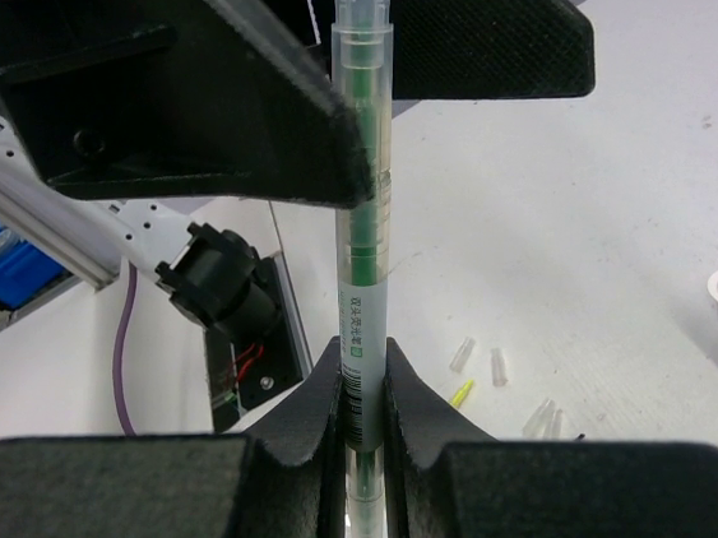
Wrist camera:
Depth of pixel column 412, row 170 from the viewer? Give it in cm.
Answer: 63.3 cm or so.
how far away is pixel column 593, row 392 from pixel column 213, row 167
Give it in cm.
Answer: It comes to 36.7 cm.
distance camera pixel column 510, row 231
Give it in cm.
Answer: Estimated at 50.7 cm.
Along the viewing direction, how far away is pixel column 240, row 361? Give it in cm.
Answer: Around 54.7 cm.
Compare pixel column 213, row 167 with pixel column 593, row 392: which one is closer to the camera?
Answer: Pixel column 213, row 167.
